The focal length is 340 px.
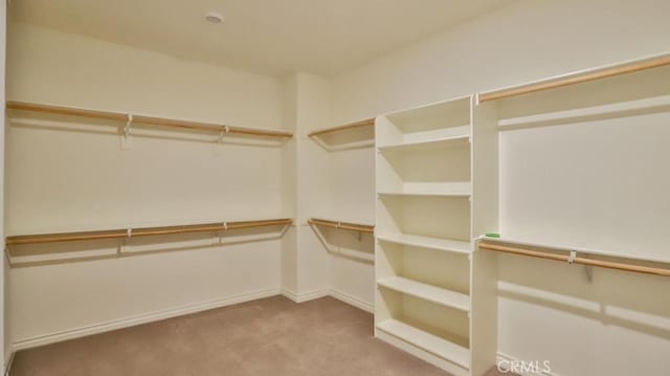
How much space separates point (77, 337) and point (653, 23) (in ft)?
14.7

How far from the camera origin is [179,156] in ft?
11.2

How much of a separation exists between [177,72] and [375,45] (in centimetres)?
195

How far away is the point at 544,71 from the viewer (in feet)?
7.22

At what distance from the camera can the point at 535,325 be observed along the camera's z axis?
225 centimetres

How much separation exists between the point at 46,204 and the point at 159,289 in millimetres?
1171

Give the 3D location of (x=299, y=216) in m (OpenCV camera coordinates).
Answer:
(-0.39, 0.31, 3.79)

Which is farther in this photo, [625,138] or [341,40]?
[341,40]

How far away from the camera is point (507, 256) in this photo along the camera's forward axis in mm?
2377

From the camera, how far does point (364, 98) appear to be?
3.56 metres

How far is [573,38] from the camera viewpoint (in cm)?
208

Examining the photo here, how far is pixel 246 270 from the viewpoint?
3.79m

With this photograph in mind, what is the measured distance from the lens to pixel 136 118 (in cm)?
295

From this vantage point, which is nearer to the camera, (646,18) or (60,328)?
(646,18)

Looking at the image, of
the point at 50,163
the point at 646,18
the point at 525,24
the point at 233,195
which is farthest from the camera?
the point at 233,195

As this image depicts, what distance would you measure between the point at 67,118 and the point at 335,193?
256 centimetres

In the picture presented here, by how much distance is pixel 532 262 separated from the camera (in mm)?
2268

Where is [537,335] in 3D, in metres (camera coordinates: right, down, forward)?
(1.33, 0.97, 2.24)

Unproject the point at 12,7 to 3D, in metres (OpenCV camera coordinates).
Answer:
(-2.31, -1.29, 2.46)

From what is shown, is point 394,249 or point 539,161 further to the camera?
point 394,249

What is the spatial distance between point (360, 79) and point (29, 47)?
9.32 feet

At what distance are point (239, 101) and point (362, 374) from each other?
9.60 ft

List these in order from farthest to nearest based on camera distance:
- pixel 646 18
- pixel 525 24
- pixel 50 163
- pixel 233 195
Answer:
pixel 233 195 → pixel 50 163 → pixel 525 24 → pixel 646 18
